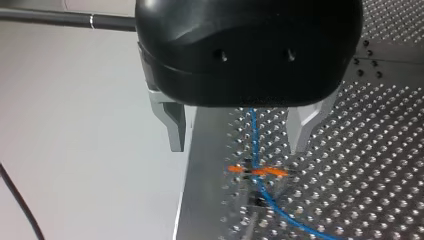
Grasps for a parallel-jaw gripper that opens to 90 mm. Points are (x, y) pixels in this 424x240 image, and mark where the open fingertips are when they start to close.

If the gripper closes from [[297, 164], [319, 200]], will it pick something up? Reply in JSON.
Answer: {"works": false, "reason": "misses"}

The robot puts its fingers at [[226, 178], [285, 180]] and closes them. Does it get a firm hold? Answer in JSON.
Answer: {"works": true}

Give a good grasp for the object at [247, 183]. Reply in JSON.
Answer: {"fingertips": [[242, 203], [279, 174]]}

